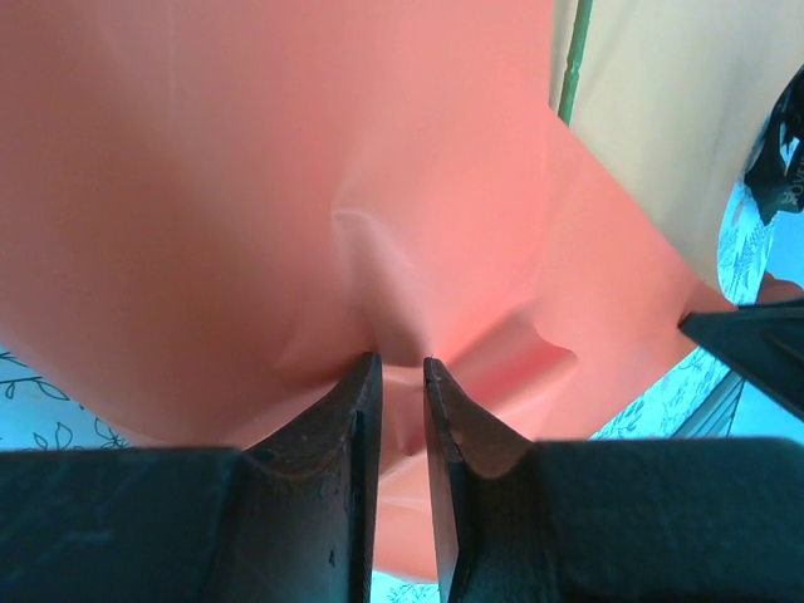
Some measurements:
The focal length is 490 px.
left or right from the fingertips to the paper at pixel x=251, y=189:
left
the paper at pixel x=251, y=189 depth from viewpoint:
4 in
the stem at pixel x=575, y=57 side relative to gripper (left/right):
right
the stem at pixel x=575, y=57 forward distance from tips along the approach axis:
4 in
